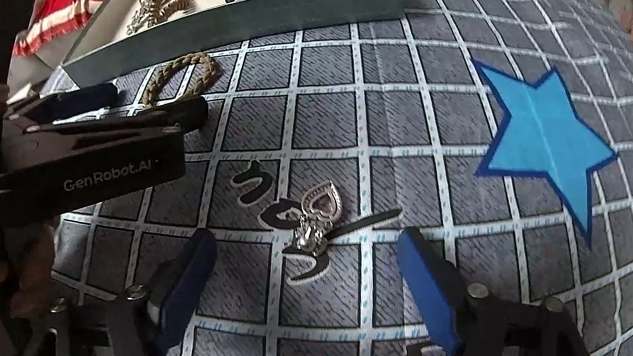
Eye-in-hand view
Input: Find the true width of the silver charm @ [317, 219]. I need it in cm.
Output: 1.6 centimeters
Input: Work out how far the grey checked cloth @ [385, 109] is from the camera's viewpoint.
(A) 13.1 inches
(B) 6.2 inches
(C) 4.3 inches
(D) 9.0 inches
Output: B
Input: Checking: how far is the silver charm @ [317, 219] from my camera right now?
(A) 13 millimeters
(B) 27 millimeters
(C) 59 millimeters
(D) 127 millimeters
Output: D
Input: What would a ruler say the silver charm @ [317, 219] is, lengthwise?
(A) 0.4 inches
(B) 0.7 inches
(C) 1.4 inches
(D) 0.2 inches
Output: C
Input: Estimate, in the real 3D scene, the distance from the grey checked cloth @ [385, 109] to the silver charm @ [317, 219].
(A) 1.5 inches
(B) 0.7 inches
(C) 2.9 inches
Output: C
